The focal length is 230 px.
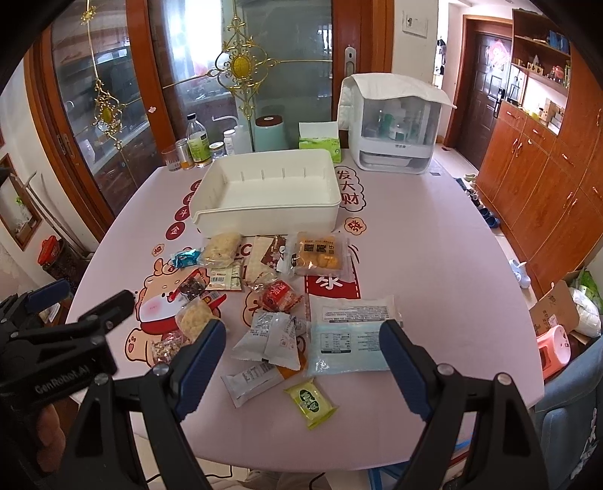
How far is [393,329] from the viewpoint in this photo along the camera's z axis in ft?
0.346

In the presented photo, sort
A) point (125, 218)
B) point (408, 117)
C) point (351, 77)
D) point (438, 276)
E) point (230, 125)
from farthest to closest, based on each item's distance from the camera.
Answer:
point (230, 125) > point (125, 218) > point (408, 117) > point (351, 77) > point (438, 276)

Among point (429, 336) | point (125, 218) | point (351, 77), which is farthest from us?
point (125, 218)

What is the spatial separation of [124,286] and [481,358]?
748mm

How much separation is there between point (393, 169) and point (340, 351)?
56.9 cm

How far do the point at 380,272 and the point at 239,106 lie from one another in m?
0.696

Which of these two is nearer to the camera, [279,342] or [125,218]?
[279,342]

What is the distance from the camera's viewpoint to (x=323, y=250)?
0.398 m

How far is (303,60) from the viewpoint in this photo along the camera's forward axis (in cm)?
52.7

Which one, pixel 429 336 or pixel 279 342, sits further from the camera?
pixel 429 336

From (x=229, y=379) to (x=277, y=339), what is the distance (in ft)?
0.337

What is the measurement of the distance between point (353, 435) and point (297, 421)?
8.2 cm

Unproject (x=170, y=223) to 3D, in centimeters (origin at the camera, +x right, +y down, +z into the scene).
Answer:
(-34.7, -9.6, 53.4)

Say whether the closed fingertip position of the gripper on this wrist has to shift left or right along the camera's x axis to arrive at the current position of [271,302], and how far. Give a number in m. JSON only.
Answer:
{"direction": "left", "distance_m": 0.049}

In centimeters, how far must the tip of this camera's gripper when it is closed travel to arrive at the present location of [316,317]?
21.6

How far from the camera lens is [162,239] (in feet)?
1.630

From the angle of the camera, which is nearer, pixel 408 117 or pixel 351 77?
pixel 351 77

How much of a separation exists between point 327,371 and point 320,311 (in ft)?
0.298

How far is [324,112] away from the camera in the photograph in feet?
2.232

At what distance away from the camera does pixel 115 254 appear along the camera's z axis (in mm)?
475

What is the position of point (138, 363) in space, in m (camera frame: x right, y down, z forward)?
(-0.298, 0.189, 0.308)

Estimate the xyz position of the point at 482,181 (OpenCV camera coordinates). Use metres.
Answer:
(1.735, -0.750, 1.629)

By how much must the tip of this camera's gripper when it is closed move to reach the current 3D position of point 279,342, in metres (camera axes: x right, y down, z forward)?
(-0.032, 0.074, 0.162)

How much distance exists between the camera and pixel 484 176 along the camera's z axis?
5.174 ft

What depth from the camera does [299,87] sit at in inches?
23.76

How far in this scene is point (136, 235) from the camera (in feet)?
1.691

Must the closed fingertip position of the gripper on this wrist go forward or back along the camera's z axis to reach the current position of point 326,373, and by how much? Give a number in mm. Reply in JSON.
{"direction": "forward", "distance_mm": 166}
